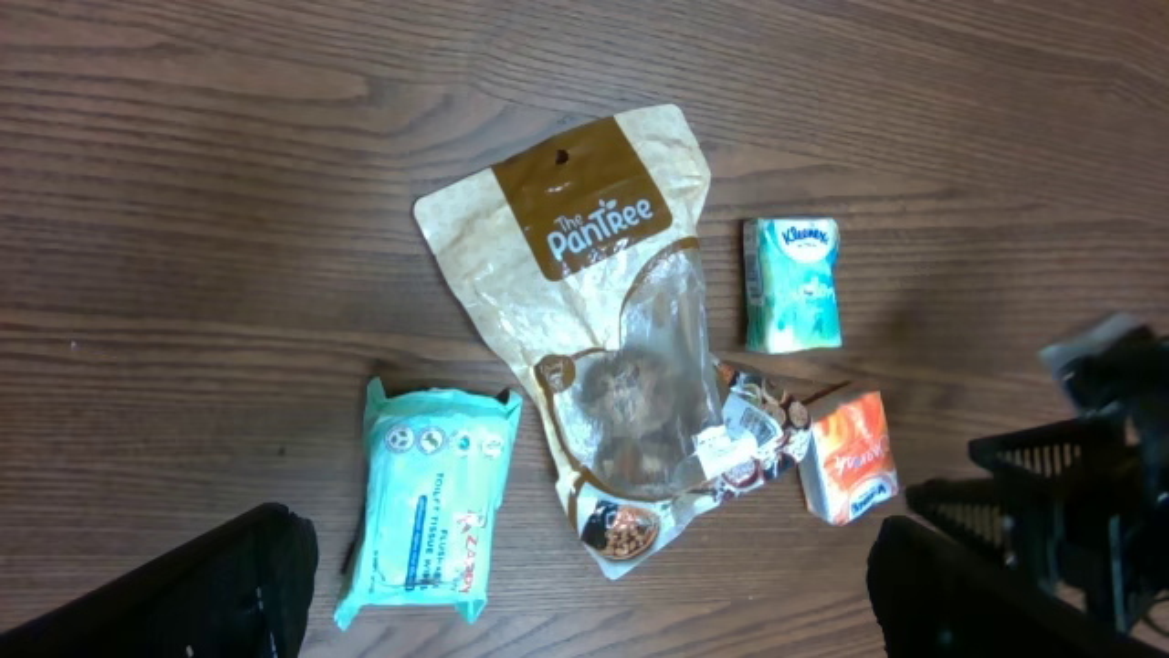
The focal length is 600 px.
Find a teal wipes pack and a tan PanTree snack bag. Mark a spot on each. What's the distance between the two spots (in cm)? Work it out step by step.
Teal wipes pack: at (441, 432), depth ≈ 29.4 cm
Tan PanTree snack bag: at (561, 238), depth ≈ 28.5 cm
Offset in the image plane ≈ 11.2 cm
Depth offset = 29.4 − 28.5 = 0.9 cm
Straight-line distance = √(offset in the image plane² + depth offset²) = √(11.2² + 0.9²) = 11.2 cm
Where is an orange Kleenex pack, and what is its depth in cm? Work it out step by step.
Pixel: (846, 466)
Edge pixels: (832, 393), (856, 516)
Apparent size = √((856 − 832)² + (516 − 393)²) = 125 px
Actual size ≈ 7.7 cm
Depth = focal length × actual size ÷ apparent size = 600 × 7.7 ÷ 125 = 37.0 cm
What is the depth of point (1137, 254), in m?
0.443
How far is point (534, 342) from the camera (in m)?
0.305
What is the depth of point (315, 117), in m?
0.276
